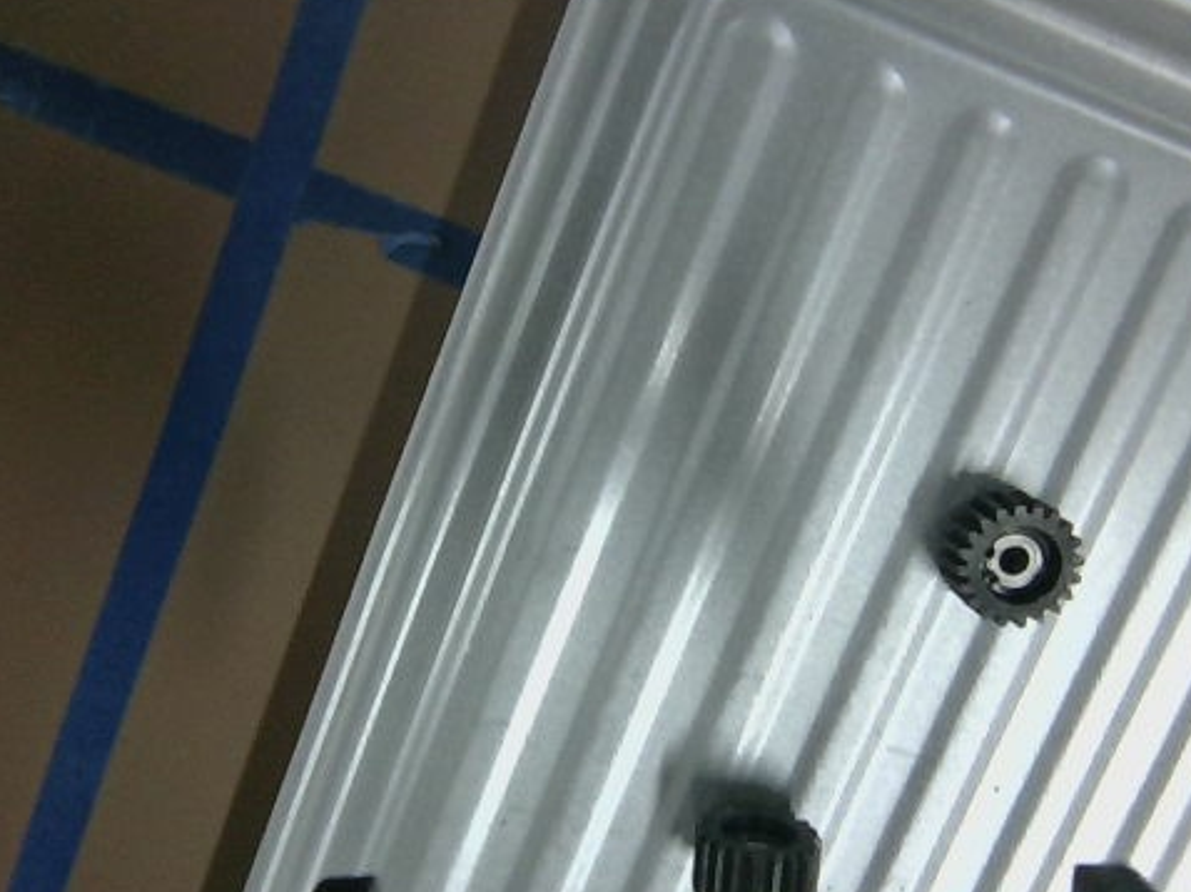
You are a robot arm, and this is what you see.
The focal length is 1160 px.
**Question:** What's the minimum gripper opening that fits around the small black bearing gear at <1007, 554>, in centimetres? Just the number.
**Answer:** 2.2

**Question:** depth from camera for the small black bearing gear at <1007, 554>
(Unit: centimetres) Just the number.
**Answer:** 19.6

